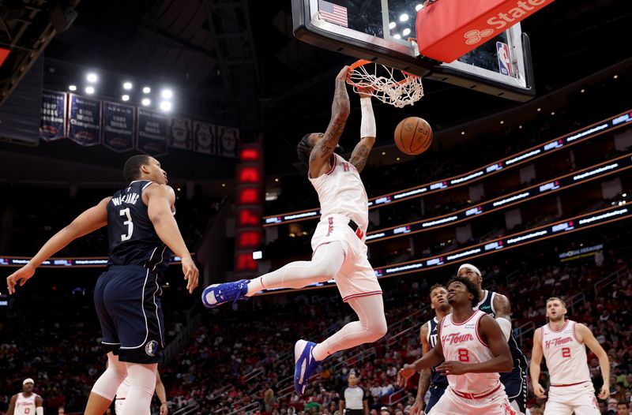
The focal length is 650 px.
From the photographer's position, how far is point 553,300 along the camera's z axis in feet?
27.4

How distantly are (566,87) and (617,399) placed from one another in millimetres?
21312

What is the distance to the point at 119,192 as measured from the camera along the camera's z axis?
475 cm

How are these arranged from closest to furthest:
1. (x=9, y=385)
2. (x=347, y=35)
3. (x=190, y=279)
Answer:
(x=190, y=279) → (x=347, y=35) → (x=9, y=385)

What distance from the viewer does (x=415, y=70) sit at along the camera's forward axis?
7289mm

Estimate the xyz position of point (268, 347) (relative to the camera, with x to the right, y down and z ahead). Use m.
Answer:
(-2.23, 6.54, 30.16)

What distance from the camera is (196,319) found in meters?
35.1

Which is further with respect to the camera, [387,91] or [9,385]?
[9,385]

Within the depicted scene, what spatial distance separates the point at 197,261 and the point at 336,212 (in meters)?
31.5

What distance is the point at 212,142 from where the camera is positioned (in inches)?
1367

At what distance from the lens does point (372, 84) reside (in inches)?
292

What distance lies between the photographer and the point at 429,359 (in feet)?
17.9

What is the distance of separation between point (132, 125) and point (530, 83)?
2624cm

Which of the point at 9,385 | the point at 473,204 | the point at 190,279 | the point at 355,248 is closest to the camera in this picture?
the point at 190,279

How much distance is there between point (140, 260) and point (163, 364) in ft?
91.3

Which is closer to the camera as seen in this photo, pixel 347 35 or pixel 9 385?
pixel 347 35

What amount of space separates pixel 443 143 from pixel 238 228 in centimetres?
1275

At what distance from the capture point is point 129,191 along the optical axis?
4664 millimetres

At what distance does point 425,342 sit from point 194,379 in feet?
75.1

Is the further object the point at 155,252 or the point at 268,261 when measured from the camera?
the point at 268,261

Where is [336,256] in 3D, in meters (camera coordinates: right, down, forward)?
(0.17, 0.41, 5.52)

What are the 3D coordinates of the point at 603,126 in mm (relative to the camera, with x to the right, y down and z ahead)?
(12109, -3415, 27250)

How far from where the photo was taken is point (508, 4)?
21.7 feet
